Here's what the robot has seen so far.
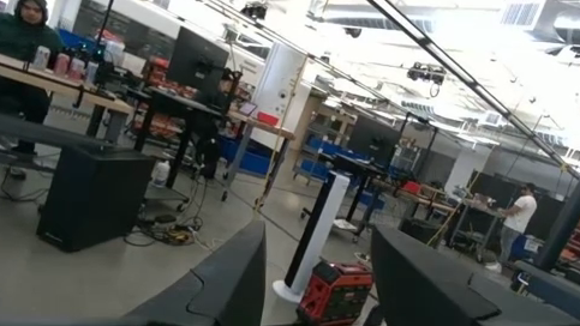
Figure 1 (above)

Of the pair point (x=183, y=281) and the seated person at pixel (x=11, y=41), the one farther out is the seated person at pixel (x=11, y=41).
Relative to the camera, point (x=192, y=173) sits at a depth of 11.2 feet.
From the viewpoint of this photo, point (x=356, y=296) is 6.9 feet away.
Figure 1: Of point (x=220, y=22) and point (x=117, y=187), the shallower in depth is point (x=117, y=187).
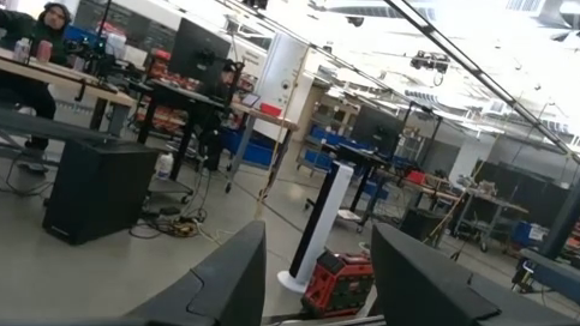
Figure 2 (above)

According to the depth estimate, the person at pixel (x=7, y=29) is 7.0 feet from the camera.
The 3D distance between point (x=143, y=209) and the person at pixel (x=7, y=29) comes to 4.1 feet.
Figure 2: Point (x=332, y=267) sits 6.7 feet from the camera.
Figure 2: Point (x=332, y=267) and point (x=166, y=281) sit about 2.8 feet from each other.
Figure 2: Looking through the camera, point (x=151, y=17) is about 14.6 feet away.
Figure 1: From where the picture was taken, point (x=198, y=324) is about 0.2 feet away.
